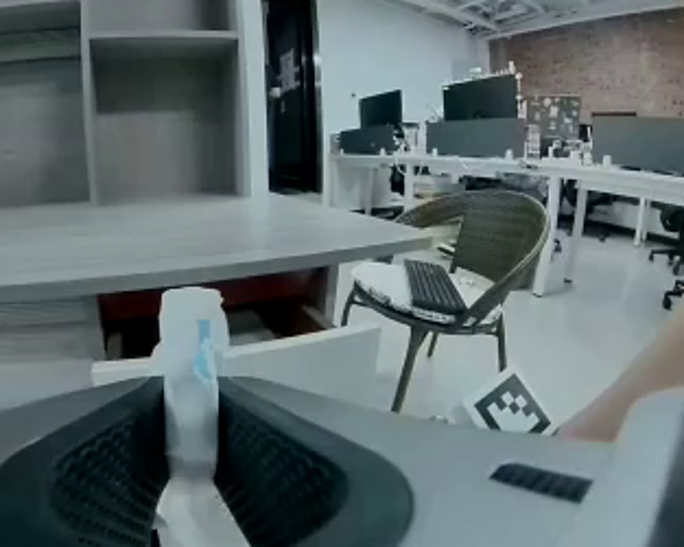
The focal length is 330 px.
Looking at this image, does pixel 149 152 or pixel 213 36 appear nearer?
pixel 213 36

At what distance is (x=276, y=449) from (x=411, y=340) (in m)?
0.879

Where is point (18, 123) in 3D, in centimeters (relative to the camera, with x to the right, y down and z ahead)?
(-54.8, -25.8, 34.2)

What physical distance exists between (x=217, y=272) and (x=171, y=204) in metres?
0.317

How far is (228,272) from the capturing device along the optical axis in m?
0.212

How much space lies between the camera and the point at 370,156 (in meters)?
3.360

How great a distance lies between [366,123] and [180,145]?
3.239 m

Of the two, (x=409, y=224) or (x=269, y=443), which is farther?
(x=409, y=224)

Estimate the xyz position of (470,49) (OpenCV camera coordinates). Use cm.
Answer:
(232.0, -334.5, 479.5)

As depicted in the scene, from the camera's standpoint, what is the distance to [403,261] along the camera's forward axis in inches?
50.39

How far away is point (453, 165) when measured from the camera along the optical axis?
2.557 meters

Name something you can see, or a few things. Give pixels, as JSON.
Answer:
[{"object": "wad", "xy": [195, 351]}]

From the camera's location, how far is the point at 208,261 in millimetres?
211

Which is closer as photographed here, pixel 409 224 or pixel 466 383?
pixel 409 224

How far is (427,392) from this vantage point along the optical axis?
4.583 feet

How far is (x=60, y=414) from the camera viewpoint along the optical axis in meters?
0.059

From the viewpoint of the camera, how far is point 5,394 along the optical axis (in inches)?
6.83

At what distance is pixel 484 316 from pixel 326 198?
3363mm
